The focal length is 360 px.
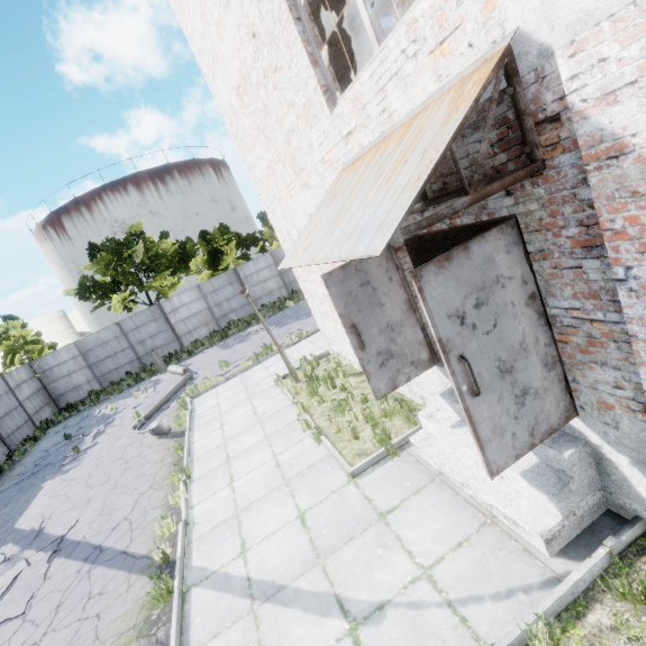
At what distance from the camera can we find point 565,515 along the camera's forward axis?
3.92 m

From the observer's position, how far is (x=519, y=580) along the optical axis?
12.6 feet

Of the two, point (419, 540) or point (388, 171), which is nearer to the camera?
point (388, 171)

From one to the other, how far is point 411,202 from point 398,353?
365 centimetres

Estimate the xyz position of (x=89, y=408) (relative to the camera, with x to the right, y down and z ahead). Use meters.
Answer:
(-13.48, 4.89, 20.36)

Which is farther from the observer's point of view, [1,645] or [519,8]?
[1,645]

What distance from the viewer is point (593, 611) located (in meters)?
3.38

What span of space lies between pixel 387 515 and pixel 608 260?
13.8 feet

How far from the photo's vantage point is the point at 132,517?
25.8 ft

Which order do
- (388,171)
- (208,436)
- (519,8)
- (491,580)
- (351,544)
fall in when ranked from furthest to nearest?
(208,436), (351,544), (491,580), (388,171), (519,8)

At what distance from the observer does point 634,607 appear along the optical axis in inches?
126

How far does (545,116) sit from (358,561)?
5.15 meters

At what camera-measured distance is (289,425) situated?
879cm

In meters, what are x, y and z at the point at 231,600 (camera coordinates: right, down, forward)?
(-1.24, 3.74, 4.96)

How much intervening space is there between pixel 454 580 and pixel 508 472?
1.32 meters

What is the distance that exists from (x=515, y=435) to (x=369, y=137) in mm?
3842

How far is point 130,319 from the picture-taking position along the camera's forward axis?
24.0 meters

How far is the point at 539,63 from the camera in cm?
251

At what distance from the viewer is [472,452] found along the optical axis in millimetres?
4980

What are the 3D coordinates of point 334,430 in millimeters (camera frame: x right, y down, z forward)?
(220, 2280, 7754)

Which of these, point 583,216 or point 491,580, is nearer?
point 583,216

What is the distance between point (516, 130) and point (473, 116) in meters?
0.44

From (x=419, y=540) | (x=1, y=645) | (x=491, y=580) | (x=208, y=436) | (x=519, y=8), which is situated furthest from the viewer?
(x=208, y=436)
